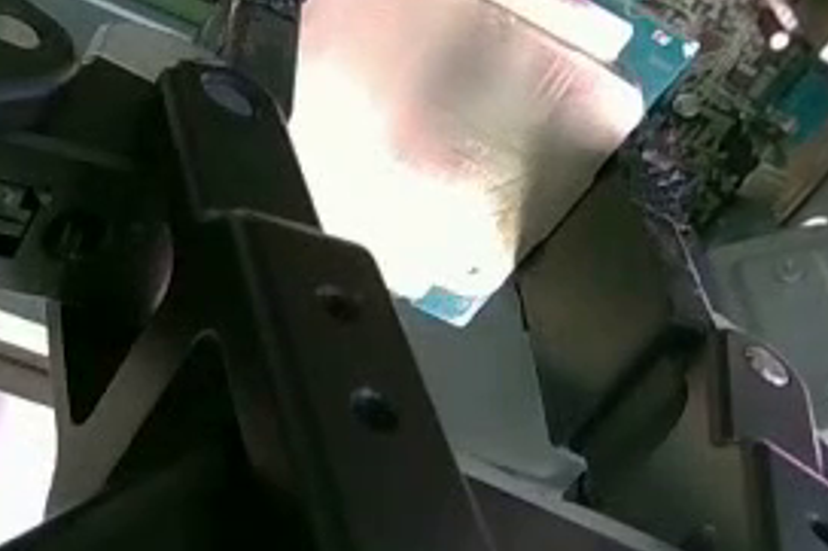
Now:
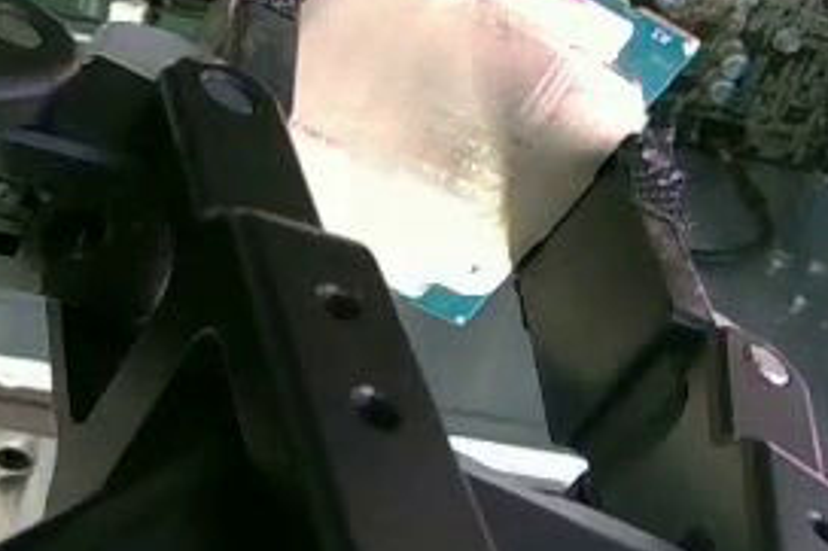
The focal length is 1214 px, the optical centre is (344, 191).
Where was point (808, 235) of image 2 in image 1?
hidden
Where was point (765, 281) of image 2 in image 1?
hidden
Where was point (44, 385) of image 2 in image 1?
out of view
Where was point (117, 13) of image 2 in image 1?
out of view
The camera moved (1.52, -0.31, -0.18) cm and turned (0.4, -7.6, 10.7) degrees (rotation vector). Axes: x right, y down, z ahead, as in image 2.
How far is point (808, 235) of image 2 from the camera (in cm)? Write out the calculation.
Match in image 1: hidden, so can't triangulate
Depth ≈ 32.9 cm
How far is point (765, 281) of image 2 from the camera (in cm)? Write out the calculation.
Match in image 1: hidden, so can't triangulate
Depth ≈ 32.5 cm
